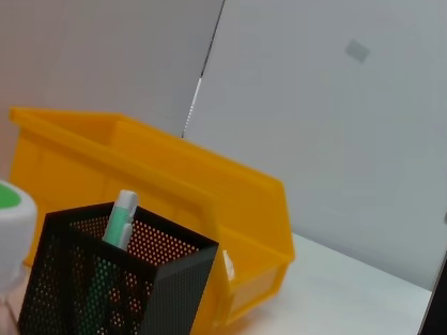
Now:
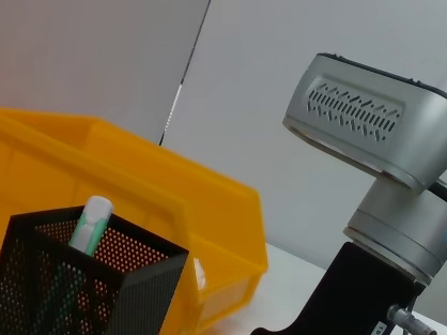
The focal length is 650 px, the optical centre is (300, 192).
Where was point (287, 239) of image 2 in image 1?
[311, 228]
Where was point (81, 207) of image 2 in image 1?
[112, 202]
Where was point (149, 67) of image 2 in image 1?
[169, 62]
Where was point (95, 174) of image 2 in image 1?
[123, 170]
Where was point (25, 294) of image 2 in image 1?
[62, 290]
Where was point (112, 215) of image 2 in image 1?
[142, 210]
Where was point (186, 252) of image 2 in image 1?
[216, 244]
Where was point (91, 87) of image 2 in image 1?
[114, 83]
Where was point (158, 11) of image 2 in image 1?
[177, 5]
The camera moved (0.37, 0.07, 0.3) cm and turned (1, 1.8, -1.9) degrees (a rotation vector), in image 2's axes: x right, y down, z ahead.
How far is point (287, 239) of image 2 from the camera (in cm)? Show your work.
Match in image 1: (311, 228)
Lens distortion: small
Corrected for the turn = (311, 228) rotated by (-1, -1.8, 1.9) degrees = (289, 239)
Parallax in x = 289 − 287 = 2 px, too small to triangulate
Estimated depth ≈ 92.4 cm
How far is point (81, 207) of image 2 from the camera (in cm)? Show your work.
Match in image 1: (112, 202)
Lens distortion: small
Corrected for the turn = (112, 202) rotated by (-1, -1.8, 1.9) degrees = (89, 207)
Parallax in x = 89 − 81 = 8 px, too small to triangulate
Estimated depth ≈ 39.5 cm
